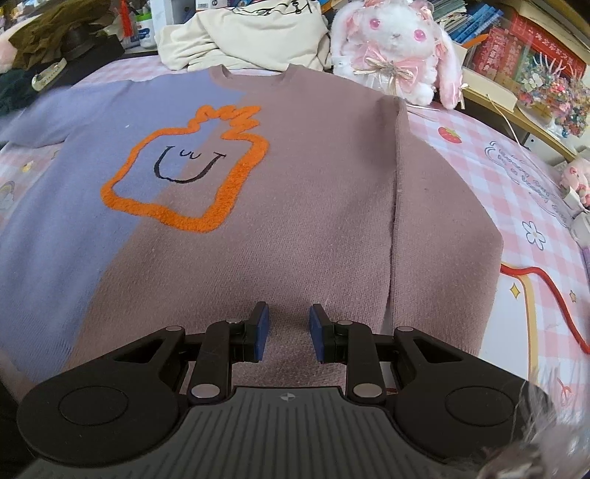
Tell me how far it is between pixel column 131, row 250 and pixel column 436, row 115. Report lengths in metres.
roughly 0.43 m
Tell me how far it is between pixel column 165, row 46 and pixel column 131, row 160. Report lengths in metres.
roughly 0.35 m
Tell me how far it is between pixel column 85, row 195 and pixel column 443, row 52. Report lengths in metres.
roughly 0.47 m
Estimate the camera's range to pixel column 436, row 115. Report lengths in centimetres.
roughly 34 cm
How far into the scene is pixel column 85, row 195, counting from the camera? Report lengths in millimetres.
roughly 212 mm
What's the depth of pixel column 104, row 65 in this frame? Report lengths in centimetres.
roughly 47 cm
